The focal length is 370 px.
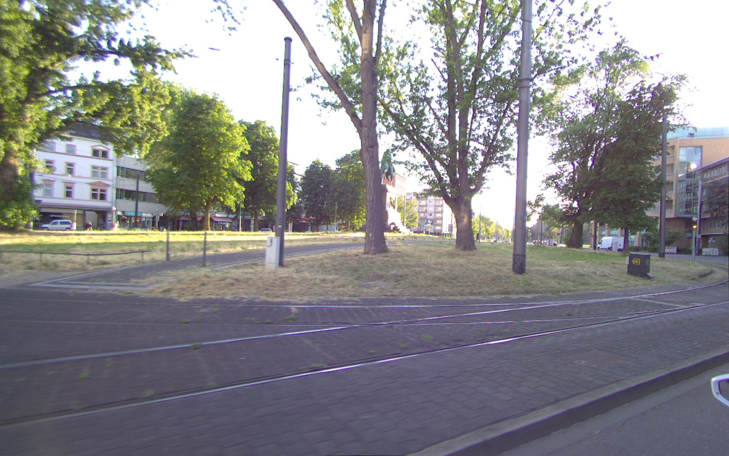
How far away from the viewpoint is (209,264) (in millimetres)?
11679

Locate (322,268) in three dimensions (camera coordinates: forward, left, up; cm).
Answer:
(1165, 140, -112)

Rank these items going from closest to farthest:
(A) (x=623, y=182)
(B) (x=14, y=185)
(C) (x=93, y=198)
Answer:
1. (B) (x=14, y=185)
2. (A) (x=623, y=182)
3. (C) (x=93, y=198)

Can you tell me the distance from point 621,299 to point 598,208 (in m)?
25.4

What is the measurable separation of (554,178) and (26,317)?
1782 inches

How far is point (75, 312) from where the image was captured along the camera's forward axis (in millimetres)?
6741

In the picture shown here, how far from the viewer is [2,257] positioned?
12.0 metres

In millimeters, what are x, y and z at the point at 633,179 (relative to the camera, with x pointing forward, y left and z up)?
(30676, -21861, 4075)

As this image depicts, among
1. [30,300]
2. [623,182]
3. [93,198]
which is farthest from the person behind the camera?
[93,198]

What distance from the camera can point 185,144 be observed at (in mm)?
38313

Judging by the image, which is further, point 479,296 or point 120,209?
point 120,209

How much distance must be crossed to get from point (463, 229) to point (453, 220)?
0.69 meters

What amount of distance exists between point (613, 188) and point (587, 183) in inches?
80.1

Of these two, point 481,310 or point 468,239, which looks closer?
point 481,310

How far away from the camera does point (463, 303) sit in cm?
892

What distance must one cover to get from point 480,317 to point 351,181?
63.2 m

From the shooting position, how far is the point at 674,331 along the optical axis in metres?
6.94

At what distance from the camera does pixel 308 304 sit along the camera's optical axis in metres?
7.99

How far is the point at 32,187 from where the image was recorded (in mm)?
23209

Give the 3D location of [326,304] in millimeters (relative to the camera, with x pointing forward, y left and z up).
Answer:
(8132, 891, -1547)

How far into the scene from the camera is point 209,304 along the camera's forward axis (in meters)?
7.58

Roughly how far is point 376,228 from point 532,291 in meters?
5.38

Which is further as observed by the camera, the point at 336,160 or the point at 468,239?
the point at 336,160
